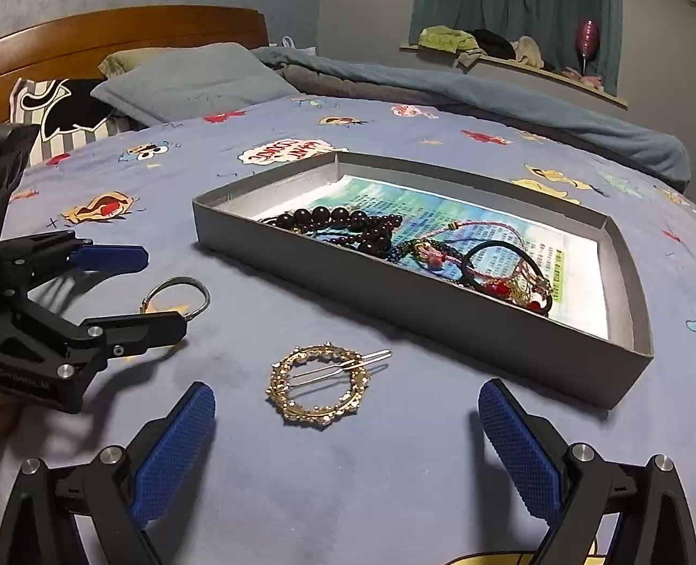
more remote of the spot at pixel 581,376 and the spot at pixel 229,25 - the spot at pixel 229,25
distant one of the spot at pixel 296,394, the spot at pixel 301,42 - the spot at pixel 301,42
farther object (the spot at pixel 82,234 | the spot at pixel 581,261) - the spot at pixel 82,234
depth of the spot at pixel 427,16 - 1715 mm
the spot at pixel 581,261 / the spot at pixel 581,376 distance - 147 mm
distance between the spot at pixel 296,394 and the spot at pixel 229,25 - 1832 mm
